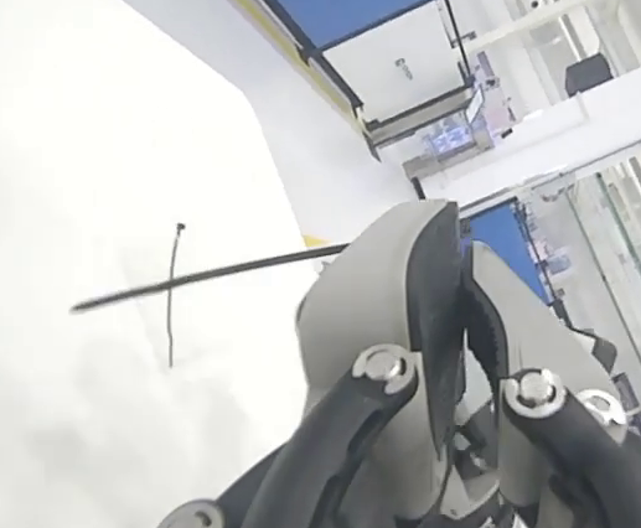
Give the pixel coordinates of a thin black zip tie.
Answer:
[213,273]

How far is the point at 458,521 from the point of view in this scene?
0.951 ft

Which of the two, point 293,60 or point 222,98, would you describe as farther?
point 293,60

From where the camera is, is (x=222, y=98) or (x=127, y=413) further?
(x=222, y=98)

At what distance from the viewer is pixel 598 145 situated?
2.769 metres

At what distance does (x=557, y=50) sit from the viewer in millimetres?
4090

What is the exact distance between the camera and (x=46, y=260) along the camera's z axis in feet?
1.197

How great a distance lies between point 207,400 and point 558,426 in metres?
0.399

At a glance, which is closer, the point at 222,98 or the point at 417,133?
the point at 222,98

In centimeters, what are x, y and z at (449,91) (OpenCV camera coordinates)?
(75.1, -99.9, 297.3)

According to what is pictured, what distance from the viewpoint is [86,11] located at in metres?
0.473

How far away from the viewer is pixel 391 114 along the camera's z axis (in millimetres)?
3074

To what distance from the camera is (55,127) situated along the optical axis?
40.5 cm

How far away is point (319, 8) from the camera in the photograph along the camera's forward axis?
2.326 m

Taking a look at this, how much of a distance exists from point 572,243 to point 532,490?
468.3 cm

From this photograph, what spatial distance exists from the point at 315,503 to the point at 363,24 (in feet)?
8.658

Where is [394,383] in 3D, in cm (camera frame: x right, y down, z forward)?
(1.3, 1.8, 8.7)

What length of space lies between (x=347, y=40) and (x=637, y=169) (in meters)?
2.941
